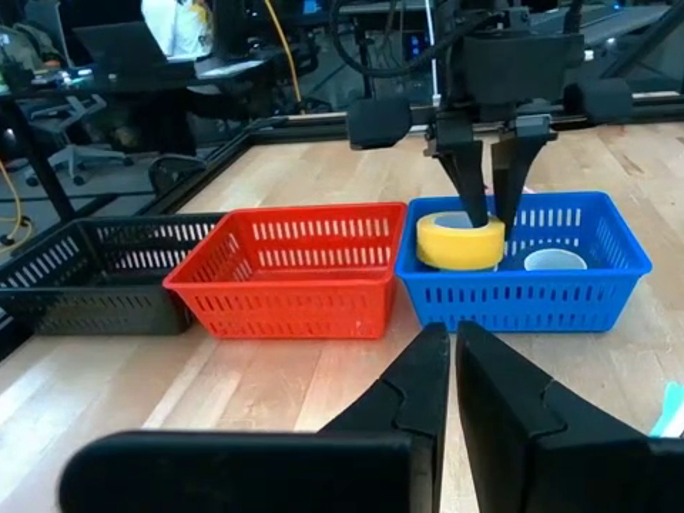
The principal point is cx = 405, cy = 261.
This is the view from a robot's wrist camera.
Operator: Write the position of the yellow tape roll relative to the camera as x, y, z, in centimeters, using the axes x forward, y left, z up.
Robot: (31.7, -3.5, 1.0)
